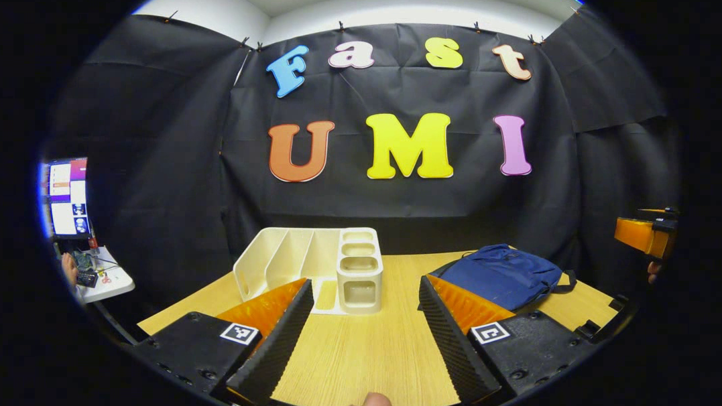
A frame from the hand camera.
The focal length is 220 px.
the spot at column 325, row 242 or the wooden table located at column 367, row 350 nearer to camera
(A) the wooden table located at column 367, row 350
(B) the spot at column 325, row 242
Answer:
(A) the wooden table located at column 367, row 350
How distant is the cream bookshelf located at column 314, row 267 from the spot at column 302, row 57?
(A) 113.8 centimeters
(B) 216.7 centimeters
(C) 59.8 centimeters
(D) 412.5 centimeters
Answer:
(A) 113.8 centimeters
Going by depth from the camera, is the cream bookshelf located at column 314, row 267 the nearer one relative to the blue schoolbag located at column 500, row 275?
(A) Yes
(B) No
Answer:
(B) No
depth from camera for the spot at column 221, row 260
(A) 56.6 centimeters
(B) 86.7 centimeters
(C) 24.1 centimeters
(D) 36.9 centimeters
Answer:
(B) 86.7 centimeters
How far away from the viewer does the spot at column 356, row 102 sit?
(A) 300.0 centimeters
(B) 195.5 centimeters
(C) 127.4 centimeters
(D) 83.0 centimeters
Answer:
(D) 83.0 centimeters
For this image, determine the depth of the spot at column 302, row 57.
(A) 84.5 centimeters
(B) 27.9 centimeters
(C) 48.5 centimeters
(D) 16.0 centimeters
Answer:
(A) 84.5 centimeters
